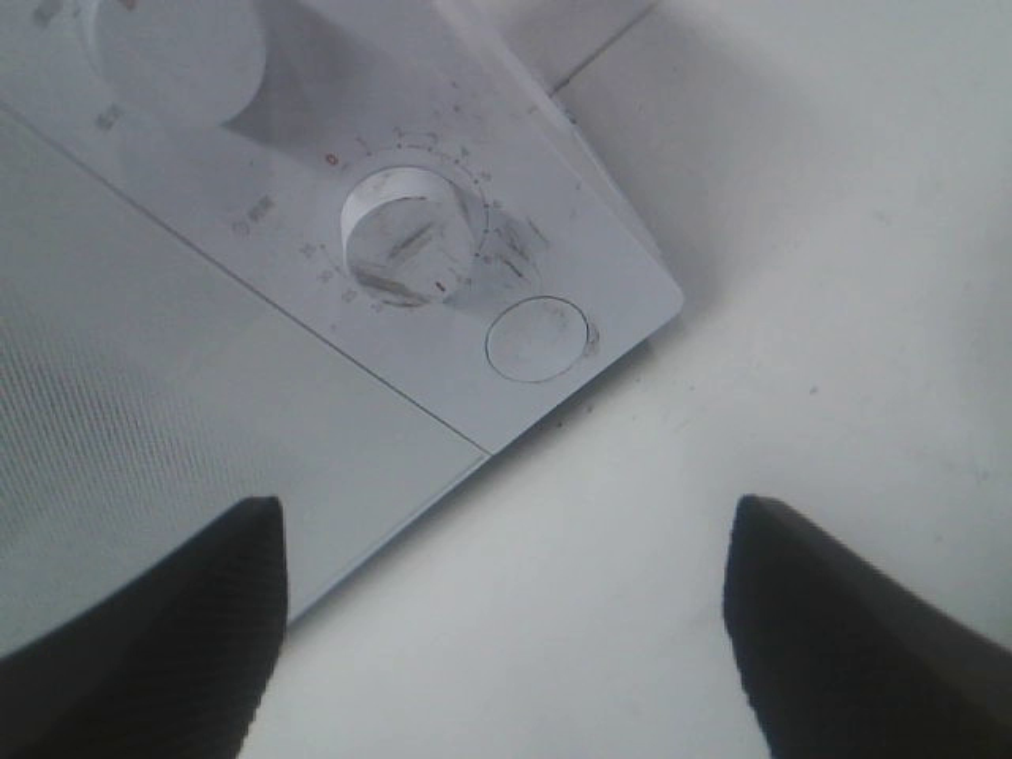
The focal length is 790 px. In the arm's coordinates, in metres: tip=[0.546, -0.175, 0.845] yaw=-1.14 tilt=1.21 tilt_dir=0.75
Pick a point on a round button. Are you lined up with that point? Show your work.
Round button: at (538, 339)
Spot straight below the gripper: (811, 728)
Gap right in the picture ≈ -0.043 m
Gap up in the picture ≈ 0.121 m
Picture right, in the arm's axes = (cos(yaw), sin(yaw)) = (cos(-1.14), sin(-1.14)) = (0.418, -0.909)
Picture up, in the arm's axes = (-sin(yaw), cos(yaw)) = (0.909, 0.418)
Move = gap right * picture right + gap up * picture up = -0.043 * (0.418, -0.909) + 0.121 * (0.909, 0.418) = (0.092, 0.090) m
Target = tip + move = (0.546, -0.175) + (0.092, 0.090) = (0.638, -0.085) m
Distance to move = sqrt(0.092^2 + 0.090^2) = 0.129 m
Lined up (within 0.02 m)? 0.129 >= 0.02, so no
